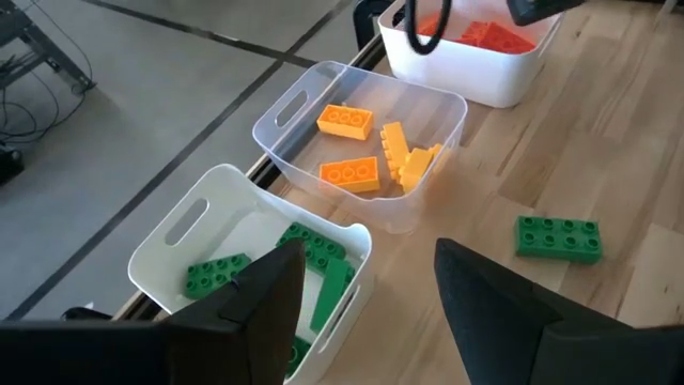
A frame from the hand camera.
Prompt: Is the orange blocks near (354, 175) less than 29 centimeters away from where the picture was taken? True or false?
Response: false

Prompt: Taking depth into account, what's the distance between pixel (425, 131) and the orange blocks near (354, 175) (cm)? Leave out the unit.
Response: 11.0

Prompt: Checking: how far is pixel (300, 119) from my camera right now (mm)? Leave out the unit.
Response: 433

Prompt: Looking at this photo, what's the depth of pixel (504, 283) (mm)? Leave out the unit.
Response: 74

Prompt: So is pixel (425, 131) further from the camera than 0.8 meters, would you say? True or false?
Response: false

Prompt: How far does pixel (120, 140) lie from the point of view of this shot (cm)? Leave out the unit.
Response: 204.3

